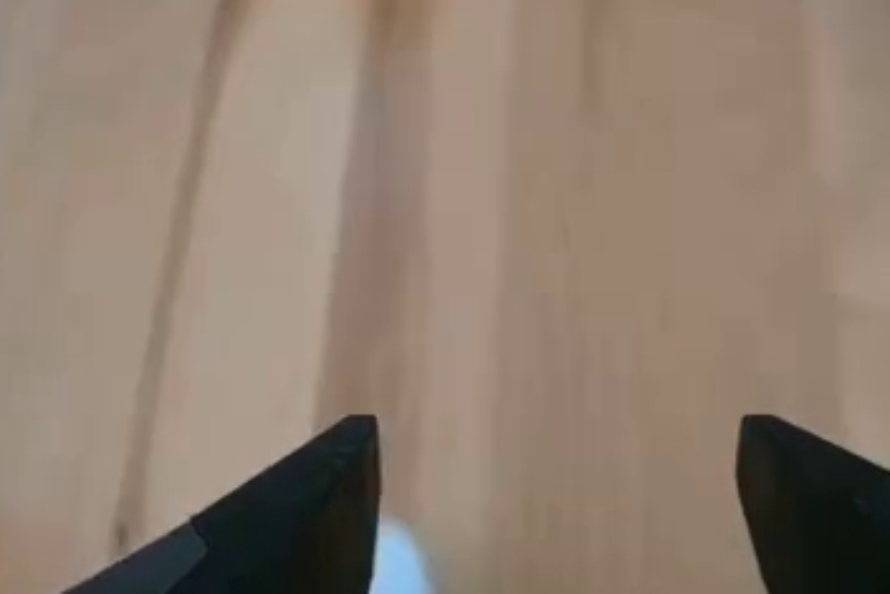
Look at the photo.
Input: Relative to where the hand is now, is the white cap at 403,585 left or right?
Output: That's left.
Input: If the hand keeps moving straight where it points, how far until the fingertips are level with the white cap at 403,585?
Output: About 0.062 m.
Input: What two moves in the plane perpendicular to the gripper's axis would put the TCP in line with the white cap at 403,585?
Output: The gripper should go 0.028 m left and 0.070 m down.
